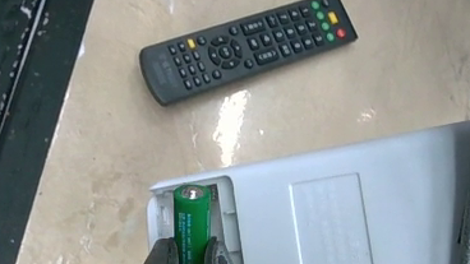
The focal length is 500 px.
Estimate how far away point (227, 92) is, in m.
0.403
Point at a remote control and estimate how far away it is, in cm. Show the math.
Position in the image: (185, 66)
Opposite edges: (237, 19), (255, 72)
Size in pixels = sqrt((255 - 237)^2 + (72 - 19)^2) = 56 px
Physical size ≈ 4.5 cm
Depth = focal length * physical size / size in pixels = 500 * 4.5 / 56 = 40.2 cm
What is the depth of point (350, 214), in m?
0.124
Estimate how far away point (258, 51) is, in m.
0.390
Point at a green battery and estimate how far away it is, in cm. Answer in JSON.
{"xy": [192, 198], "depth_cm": 13.3}
